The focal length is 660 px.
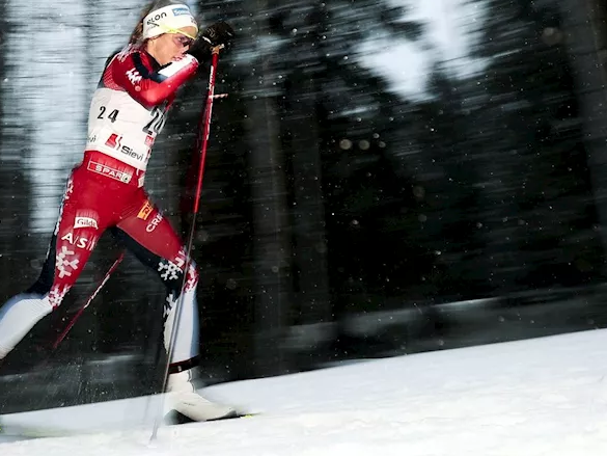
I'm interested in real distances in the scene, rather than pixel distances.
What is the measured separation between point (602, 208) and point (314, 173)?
3.88 m

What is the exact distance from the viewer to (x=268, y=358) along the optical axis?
285 inches

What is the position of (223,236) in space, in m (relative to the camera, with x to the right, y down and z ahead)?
(-1.28, 0.13, 10.41)

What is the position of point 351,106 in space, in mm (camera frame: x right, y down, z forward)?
(794, -2111, 11600)

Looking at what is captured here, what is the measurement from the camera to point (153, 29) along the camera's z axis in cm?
297

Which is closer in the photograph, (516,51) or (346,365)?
(346,365)

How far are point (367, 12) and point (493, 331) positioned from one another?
5730 millimetres

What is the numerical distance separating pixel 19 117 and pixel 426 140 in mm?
7577

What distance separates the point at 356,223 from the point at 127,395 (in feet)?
17.3

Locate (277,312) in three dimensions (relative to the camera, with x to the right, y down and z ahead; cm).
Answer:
(-30, 91, 725)

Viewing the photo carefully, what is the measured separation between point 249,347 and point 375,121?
15.5ft

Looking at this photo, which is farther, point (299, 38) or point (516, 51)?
point (516, 51)

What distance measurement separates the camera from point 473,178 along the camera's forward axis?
39.1 ft

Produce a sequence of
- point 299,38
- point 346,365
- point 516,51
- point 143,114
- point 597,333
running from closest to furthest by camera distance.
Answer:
point 143,114, point 597,333, point 346,365, point 299,38, point 516,51

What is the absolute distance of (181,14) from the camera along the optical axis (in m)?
3.02

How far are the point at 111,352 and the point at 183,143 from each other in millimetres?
4400

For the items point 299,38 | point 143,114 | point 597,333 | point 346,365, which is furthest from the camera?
point 299,38

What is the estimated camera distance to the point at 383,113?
12128mm

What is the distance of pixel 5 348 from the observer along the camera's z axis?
2.78 meters

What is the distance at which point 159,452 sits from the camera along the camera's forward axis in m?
1.94

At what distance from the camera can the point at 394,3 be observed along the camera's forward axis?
11407 mm

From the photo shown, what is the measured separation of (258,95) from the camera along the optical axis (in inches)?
303
